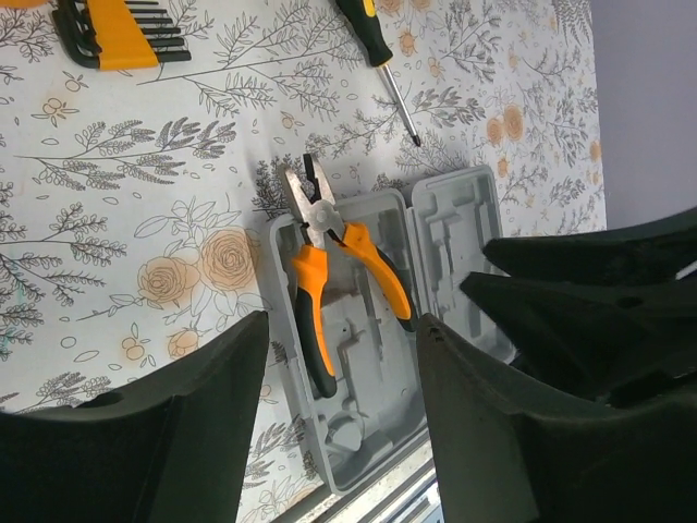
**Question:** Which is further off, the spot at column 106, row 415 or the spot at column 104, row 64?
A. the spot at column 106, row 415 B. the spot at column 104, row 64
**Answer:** B

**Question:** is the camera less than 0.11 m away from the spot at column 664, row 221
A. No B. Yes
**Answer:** A

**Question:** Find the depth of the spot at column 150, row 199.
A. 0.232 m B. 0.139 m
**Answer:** A

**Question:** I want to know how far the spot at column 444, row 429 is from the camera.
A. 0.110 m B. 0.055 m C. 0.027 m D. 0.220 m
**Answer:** A

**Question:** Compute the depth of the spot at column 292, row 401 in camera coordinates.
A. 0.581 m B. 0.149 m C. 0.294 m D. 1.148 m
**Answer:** C

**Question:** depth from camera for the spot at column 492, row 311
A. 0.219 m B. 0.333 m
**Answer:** A

